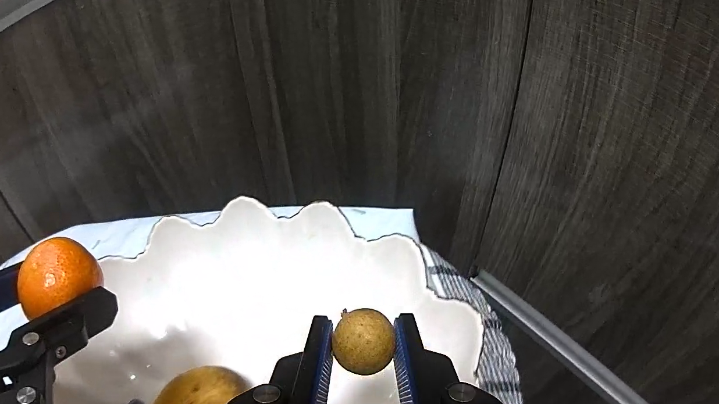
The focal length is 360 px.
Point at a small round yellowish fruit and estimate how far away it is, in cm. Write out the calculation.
Position in the image: (364, 335)
Edges: (363, 308), (363, 375)
Size in the image = 375 - 308 = 67 px
Actual size ≈ 2.1 cm
Depth = focal length × actual size / size in the image = 360 × 2.1 / 67 = 11.3 cm
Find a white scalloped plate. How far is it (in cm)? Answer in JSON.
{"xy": [232, 293], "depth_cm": 25.3}
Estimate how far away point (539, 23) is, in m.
0.173
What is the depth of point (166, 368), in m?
0.219
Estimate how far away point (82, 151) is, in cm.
36.0
